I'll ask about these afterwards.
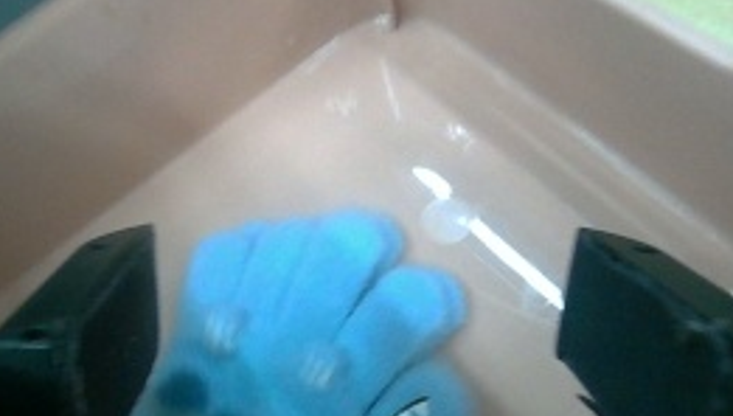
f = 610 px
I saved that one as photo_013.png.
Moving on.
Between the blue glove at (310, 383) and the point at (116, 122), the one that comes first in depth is the blue glove at (310, 383).
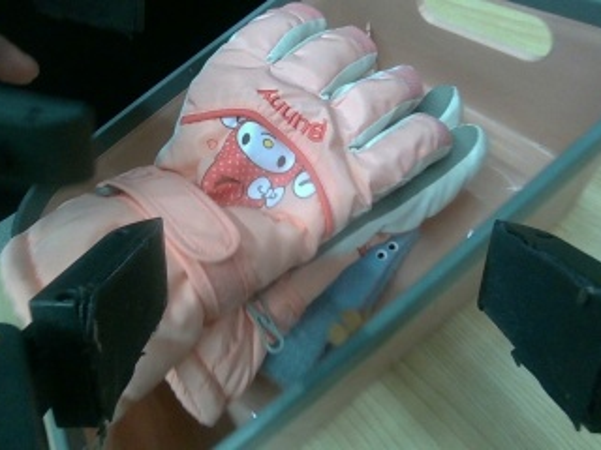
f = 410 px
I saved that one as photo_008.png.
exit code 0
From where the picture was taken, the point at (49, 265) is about 5.0 inches away.
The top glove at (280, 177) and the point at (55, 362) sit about 4.2 inches from each other.
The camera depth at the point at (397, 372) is 7.9 inches.
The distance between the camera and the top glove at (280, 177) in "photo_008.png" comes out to 6.1 inches.
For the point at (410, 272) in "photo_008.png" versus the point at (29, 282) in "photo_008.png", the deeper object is the point at (410, 272) in "photo_008.png".
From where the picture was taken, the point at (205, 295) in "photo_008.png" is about 5.3 inches away.
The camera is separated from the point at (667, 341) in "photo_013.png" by 3.0 inches.
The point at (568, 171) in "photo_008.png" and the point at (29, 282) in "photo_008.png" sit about 7.1 inches from each other.
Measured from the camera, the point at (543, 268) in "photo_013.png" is 7.0 inches away.
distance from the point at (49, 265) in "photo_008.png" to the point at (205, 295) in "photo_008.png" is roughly 2.0 inches
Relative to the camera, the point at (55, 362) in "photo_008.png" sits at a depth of 2.4 inches.
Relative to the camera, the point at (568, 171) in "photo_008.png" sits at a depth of 5.5 inches.
